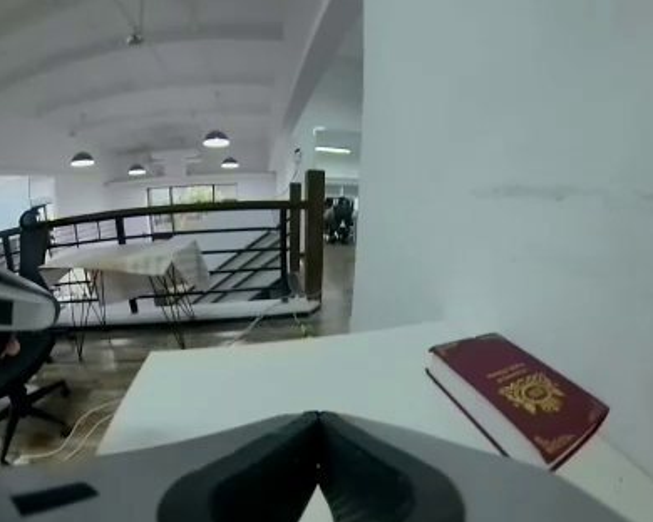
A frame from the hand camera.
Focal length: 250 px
Query: If I drew a straight line from the surface at (99, 318) to the surface at (315, 271), how long would it be (m)? Just the number.
Result: 2.05
Query: What distance is the surface at (206, 283) from the camera at (m)? Just the number.
Result: 1.75
Query: the depth at the surface at (99, 318) (m)? Just the number.
Result: 1.75
Query: distance from camera to the surface at (287, 332) (m)? Just the number.
Result: 2.06
Query: Along the viewing direction, how far away is the surface at (315, 271) (m)? Just the number.
Result: 2.35
Query: What's the camera-distance offset of the surface at (213, 112) beyond the surface at (174, 340) (m)? Just the number.
Result: 2.69
Query: So how far away from us is the surface at (265, 276) in this picture (m)? Just the number.
Result: 2.71
Query: Can you measure the surface at (265, 276) to the surface at (206, 283) (m)? Just the number.
Result: 0.98
